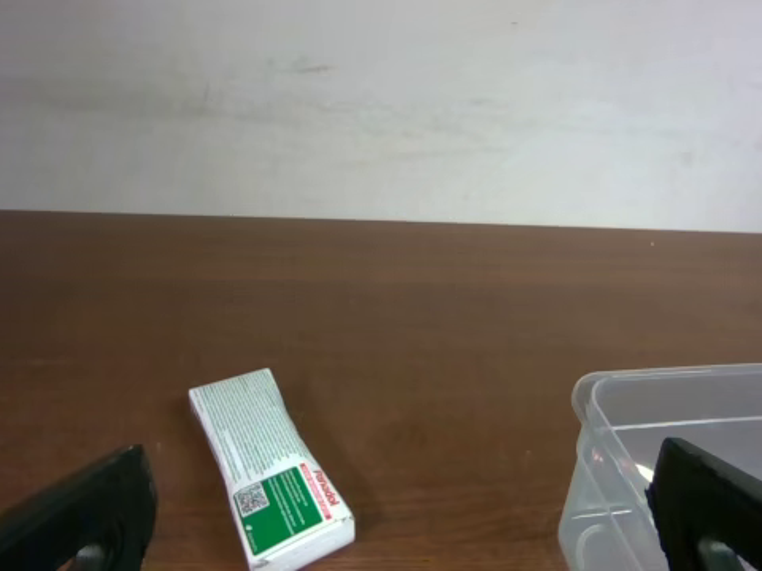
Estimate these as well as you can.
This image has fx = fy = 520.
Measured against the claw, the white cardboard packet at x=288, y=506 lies left.
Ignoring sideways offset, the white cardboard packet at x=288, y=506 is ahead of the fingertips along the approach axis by 10.5 centimeters.
